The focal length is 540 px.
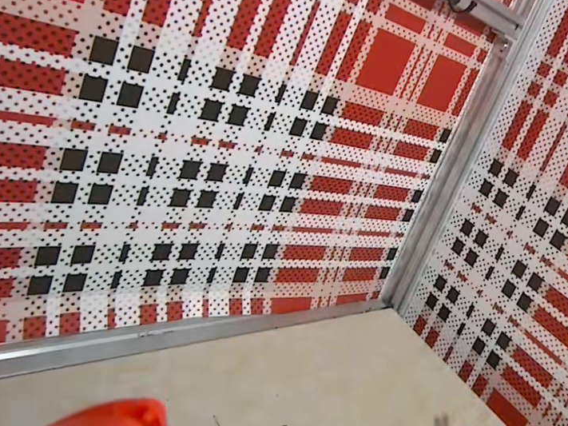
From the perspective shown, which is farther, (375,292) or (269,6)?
(375,292)

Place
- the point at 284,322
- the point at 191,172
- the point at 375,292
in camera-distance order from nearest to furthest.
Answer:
the point at 191,172 → the point at 284,322 → the point at 375,292

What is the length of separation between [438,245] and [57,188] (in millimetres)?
539

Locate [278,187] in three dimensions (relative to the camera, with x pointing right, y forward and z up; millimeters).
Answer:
(0, 696, 30)

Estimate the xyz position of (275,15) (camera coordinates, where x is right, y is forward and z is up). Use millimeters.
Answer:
(-4, 561, 185)

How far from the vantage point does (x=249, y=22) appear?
21.83 inches

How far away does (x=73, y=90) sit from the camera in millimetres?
524

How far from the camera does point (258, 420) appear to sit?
583mm

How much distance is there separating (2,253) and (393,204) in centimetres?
47.7

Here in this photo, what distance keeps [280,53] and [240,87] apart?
5.3 cm

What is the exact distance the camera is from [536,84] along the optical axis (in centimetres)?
71.7

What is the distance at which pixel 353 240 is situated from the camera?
814mm

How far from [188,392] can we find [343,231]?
0.306 metres

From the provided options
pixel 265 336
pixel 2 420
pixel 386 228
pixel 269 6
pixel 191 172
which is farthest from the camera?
pixel 386 228

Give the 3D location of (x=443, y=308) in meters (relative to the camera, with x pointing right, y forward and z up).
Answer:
(0.260, 0.845, -0.145)

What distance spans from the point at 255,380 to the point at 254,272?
157mm

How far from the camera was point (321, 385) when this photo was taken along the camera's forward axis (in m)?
0.654

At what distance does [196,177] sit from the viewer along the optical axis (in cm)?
63.4

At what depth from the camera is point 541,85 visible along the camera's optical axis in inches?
28.01

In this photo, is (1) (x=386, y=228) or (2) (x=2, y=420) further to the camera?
(1) (x=386, y=228)

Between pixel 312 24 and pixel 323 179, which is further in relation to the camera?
pixel 323 179

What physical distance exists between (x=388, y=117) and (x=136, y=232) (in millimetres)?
332

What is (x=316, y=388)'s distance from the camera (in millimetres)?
646
